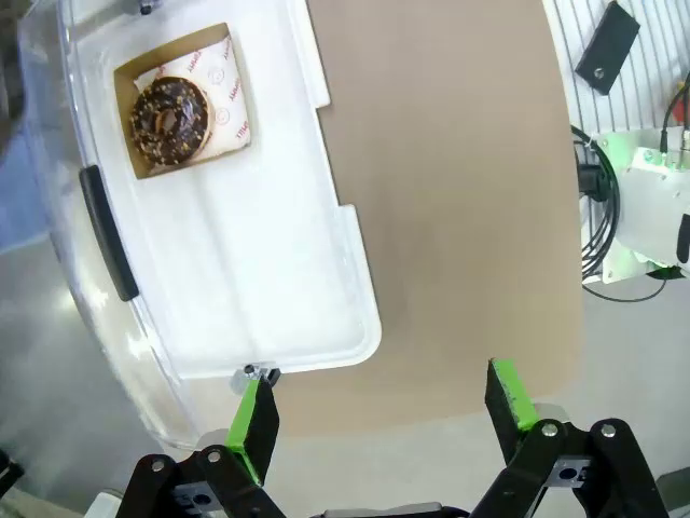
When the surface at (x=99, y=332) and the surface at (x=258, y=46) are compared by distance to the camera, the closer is the surface at (x=99, y=332).
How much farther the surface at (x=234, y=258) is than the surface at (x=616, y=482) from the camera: 0.355 metres.
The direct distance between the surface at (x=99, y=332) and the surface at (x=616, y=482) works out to 0.320 metres.
